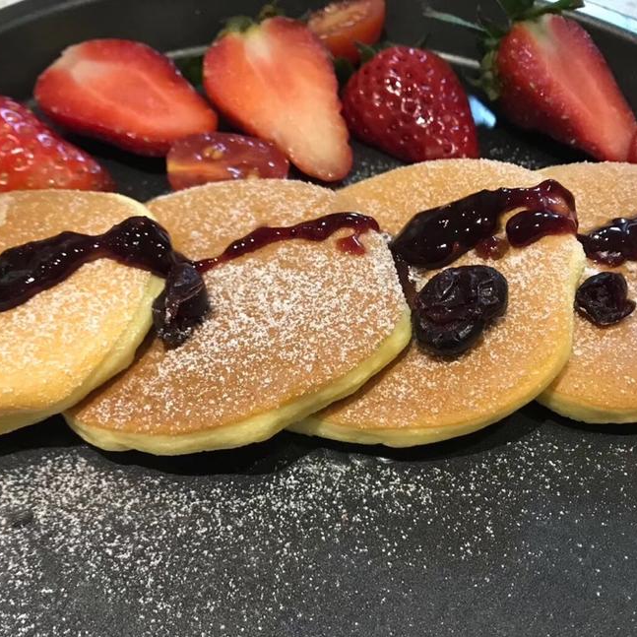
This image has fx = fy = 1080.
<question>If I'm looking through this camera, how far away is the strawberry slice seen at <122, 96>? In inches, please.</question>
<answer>10.5</answer>
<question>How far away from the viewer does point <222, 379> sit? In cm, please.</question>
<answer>20.6</answer>
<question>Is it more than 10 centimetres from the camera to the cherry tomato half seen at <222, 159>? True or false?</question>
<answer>true</answer>
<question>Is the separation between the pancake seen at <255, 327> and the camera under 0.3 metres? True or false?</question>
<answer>true</answer>
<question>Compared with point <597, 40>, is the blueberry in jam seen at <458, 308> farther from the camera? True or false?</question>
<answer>false</answer>
